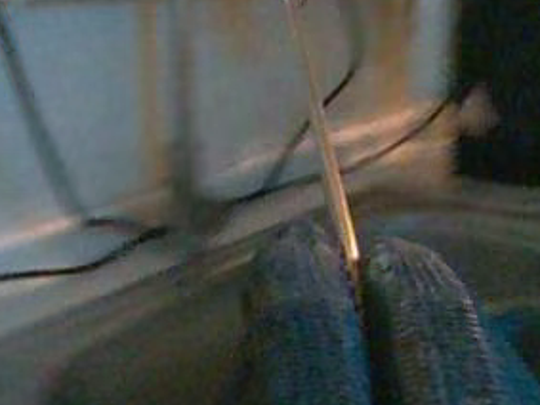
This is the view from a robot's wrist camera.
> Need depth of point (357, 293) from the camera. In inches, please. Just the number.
3.3
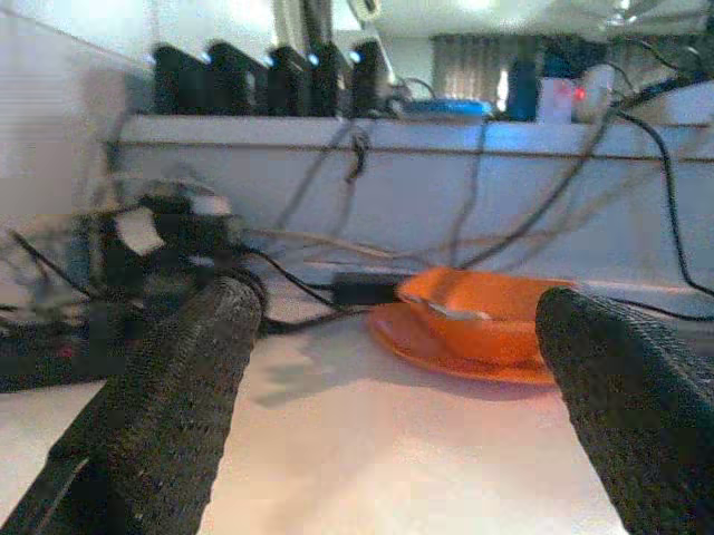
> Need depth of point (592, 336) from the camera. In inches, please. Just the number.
3.2
